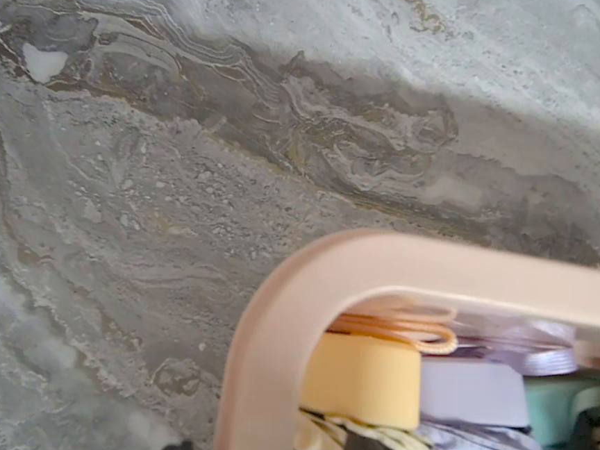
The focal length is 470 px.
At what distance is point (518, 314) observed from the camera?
104mm

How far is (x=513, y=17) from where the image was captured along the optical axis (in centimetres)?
29.3

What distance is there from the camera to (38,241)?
210 mm

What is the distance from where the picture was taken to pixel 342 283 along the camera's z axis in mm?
94

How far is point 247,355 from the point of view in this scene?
0.088 metres

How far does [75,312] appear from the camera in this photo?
0.211 metres

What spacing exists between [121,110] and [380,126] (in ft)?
0.455

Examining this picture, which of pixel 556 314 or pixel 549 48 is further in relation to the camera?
pixel 549 48

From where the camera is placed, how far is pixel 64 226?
21.4 cm

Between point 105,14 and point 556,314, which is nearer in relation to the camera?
point 556,314

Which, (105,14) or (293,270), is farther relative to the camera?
(105,14)

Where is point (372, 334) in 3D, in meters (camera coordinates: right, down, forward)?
(0.022, 0.032, 0.151)

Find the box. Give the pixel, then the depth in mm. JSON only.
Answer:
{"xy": [246, 346], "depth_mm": 89}

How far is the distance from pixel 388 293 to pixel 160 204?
15.7 centimetres

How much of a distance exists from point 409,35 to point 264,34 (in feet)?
0.284

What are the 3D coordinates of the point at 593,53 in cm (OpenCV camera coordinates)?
(18.4, -10.3, 30.3)

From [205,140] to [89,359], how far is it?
0.111 meters

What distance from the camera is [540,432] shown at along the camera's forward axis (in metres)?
0.217
